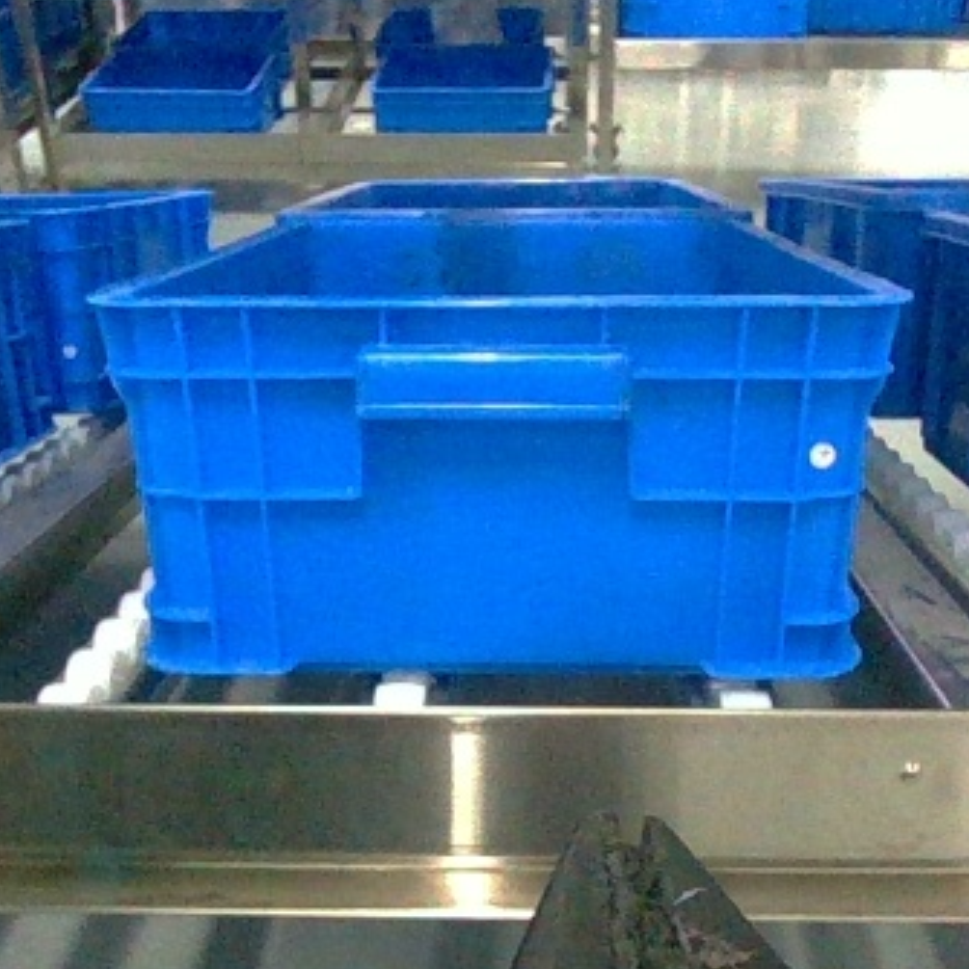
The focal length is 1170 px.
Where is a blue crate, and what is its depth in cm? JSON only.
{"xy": [441, 441], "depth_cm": 46.5}
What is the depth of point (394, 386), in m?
0.442
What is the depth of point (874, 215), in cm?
91.3
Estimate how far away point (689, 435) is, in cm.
46.2
